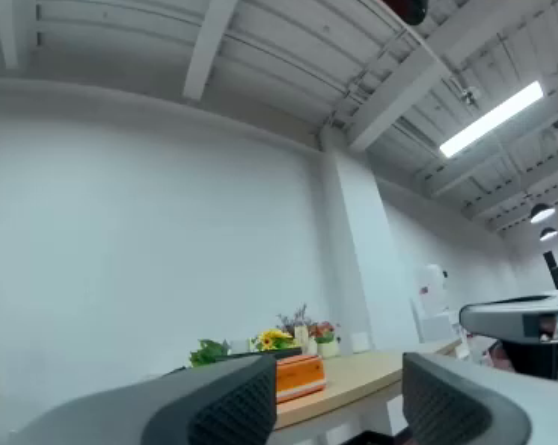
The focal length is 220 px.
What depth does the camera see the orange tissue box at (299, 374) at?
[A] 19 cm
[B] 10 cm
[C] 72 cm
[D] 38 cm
D
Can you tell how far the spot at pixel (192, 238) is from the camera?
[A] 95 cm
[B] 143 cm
B
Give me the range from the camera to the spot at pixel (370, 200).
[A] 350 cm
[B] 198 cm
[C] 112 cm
B
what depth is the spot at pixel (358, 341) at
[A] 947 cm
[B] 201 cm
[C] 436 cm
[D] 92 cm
D
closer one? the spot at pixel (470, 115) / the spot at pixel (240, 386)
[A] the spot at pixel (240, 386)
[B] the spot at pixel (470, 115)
A
